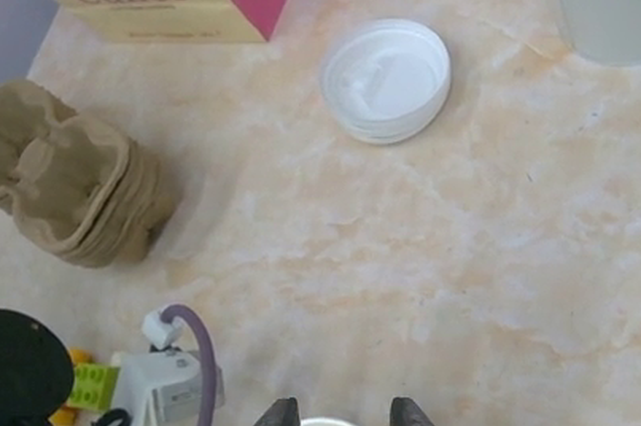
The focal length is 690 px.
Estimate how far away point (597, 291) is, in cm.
40.0
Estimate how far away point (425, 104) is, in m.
0.462
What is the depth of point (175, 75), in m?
0.628
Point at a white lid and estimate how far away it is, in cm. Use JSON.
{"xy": [388, 64], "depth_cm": 48.6}
